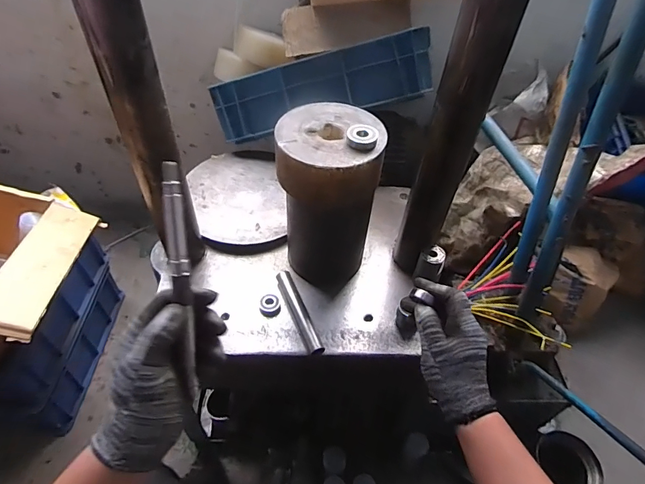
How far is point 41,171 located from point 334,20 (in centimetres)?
100.1

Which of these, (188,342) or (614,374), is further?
(614,374)

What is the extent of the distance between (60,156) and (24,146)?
0.102 meters

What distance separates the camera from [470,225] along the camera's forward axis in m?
0.835

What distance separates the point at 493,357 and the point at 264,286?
1.376 ft

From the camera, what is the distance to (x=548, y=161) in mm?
603

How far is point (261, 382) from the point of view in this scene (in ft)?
2.963

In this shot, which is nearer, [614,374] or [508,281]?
[508,281]

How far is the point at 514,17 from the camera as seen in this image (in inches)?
16.65

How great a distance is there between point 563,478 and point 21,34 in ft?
4.918

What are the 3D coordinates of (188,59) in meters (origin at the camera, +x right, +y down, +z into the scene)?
(-0.353, -0.480, 1.081)

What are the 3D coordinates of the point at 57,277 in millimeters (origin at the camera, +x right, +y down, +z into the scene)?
(-450, 60, 698)

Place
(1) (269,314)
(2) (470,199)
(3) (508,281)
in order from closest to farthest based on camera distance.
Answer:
(1) (269,314) → (3) (508,281) → (2) (470,199)

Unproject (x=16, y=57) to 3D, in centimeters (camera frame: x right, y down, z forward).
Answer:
(-75.1, -45.1, 100.4)

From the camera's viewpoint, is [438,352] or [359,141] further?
[359,141]

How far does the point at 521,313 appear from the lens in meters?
0.699

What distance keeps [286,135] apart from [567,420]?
97.4 centimetres

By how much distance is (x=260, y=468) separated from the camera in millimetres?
865

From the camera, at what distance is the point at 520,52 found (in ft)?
3.646

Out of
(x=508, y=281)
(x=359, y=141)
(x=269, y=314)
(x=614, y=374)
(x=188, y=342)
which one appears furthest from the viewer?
(x=614, y=374)

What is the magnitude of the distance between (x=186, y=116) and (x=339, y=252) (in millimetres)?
787

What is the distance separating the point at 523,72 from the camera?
1.121 meters

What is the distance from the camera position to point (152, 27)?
101.6cm
